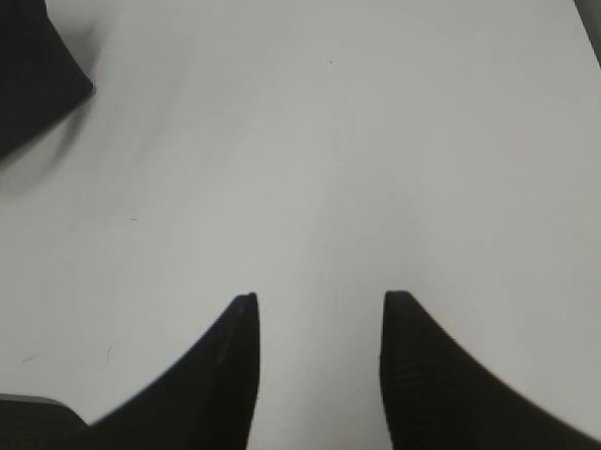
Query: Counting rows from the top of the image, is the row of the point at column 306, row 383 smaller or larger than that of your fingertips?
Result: larger
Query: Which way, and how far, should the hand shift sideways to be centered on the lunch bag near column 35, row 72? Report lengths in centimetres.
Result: left 22.6
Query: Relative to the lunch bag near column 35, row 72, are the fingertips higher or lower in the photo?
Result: lower
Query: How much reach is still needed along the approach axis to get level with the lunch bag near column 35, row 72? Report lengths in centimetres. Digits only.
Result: 32.9
